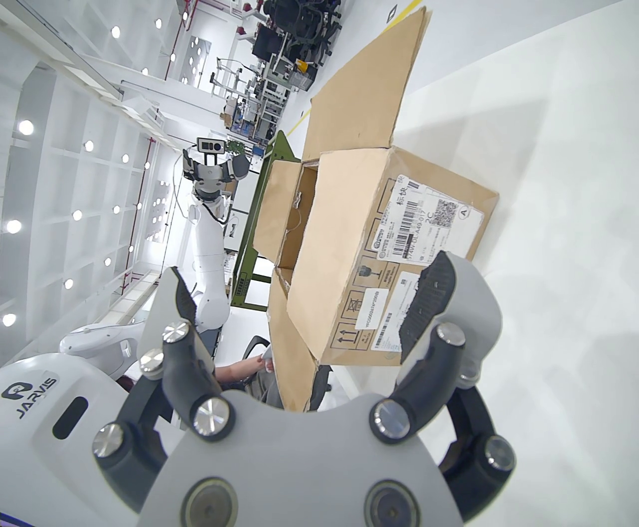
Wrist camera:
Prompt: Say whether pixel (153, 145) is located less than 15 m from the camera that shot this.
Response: yes

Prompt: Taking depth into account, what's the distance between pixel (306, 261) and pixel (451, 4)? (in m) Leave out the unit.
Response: 2.01

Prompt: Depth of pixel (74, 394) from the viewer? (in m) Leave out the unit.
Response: 0.32

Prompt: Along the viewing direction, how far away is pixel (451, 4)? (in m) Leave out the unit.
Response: 1.28

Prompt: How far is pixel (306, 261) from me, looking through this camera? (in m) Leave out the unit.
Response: 0.32

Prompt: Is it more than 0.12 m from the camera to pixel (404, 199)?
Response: yes

